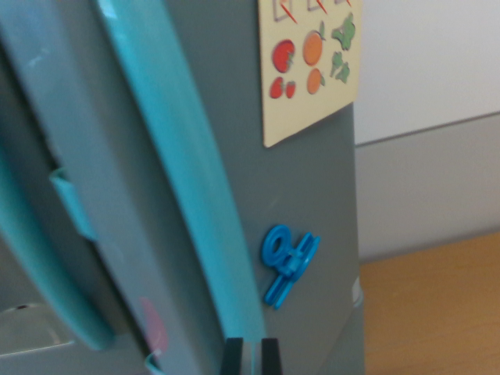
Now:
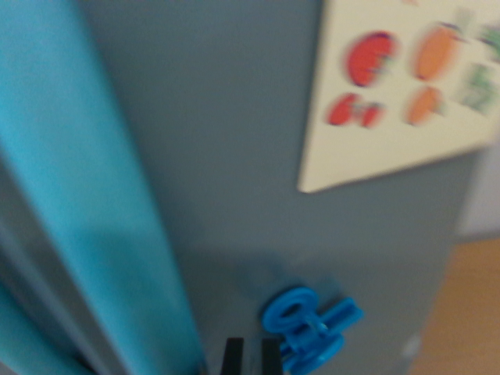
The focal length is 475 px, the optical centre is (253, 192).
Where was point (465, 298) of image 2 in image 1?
[442, 293]
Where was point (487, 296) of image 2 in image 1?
[462, 290]
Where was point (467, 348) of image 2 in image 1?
[445, 332]
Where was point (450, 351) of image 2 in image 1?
[430, 336]
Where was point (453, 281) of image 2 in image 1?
[431, 281]
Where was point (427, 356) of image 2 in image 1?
[411, 341]
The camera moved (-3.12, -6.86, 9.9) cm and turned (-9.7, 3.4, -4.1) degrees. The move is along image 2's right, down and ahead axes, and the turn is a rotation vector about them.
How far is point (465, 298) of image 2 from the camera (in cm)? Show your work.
Match in image 1: (442, 293)
Lens distortion: small
With the camera's turn undone = (442, 293) rotated by (9.7, -3.4, 4.1) degrees = (402, 222)
Shift in y = 222 − 298 = -76 px
Pixels from centre = 222 − 192 = 30 px
Depth = (focal length × move down − pixels from centre × move ahead) / shift = (475 × (-6.86) − 30 × 9.9) / (-76) = (-3258.5 − 297) / (-76) = -3555.5 / (-76) = 46.8 cm
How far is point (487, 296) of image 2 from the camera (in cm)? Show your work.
Match in image 1: (462, 290)
Lens distortion: small
With the camera's turn undone = (462, 290) rotated by (9.7, -3.4, 4.1) degrees = (421, 220)
Shift in y = 220 − 296 = -76 px
Pixels from centre = 220 − 192 = 28 px
Depth = (focal length × move down − pixels from centre × move ahead) / shift = (475 × (-6.86) − 28 × 9.9) / (-76) = (-3258.5 − 277.2) / (-76) = -3535.7 / (-76) = 46.5 cm
